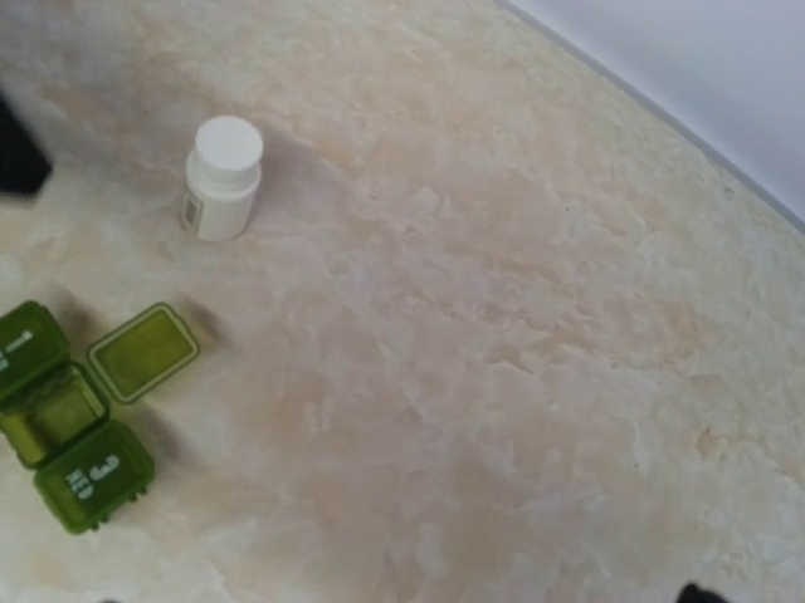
If a tracker's offset is estimated x minus true x (rightward positive), and it put the estimate on the small white bottle near (x=224, y=172) when the truth was the lid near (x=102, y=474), is the offset negative or positive? positive
Suppose the image were accidentally flipped horizontally. Would the lid then show up to the right or left of the small white bottle near (x=224, y=172)? right
